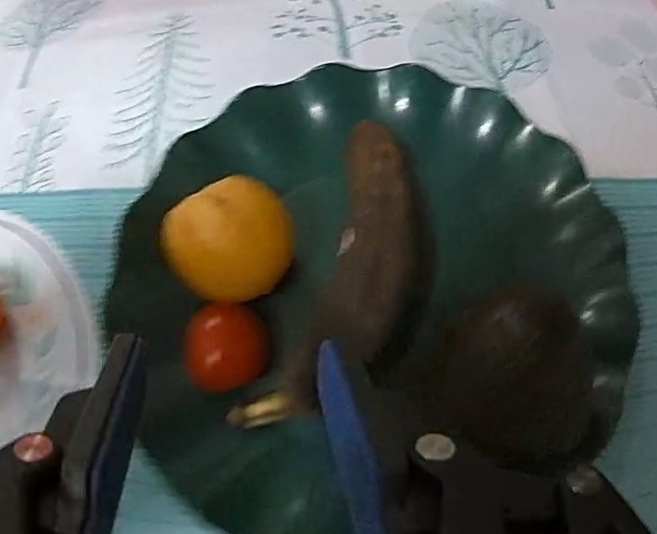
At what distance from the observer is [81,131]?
0.917 feet

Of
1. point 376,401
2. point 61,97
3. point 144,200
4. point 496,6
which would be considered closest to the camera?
point 376,401

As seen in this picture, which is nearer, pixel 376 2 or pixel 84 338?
pixel 84 338

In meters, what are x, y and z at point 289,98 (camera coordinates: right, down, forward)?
(-0.019, -0.086, 0.257)

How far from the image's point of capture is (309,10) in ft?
1.032

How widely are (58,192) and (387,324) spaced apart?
196mm

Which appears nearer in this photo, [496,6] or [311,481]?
[311,481]

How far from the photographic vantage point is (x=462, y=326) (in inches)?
7.43

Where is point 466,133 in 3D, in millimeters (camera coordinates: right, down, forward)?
(72, -66, 254)

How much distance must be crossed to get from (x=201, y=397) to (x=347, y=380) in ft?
0.401

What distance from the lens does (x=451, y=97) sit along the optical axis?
0.835 ft

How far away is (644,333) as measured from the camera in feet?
0.748

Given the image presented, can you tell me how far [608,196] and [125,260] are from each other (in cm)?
25.2

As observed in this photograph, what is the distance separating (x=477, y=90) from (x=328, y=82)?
0.257 feet

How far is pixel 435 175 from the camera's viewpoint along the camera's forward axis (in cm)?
25.4

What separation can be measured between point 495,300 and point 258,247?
9.2cm

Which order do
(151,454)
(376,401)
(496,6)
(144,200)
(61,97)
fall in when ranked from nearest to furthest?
(376,401) → (151,454) → (144,200) → (61,97) → (496,6)

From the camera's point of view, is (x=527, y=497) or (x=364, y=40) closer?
(x=527, y=497)

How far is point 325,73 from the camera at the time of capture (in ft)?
0.846

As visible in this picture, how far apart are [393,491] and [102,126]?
0.907ft

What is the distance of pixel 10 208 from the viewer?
0.258 m

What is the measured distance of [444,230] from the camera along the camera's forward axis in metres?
0.243

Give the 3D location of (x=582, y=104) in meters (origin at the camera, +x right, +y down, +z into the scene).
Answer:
(0.161, -0.093, 0.283)
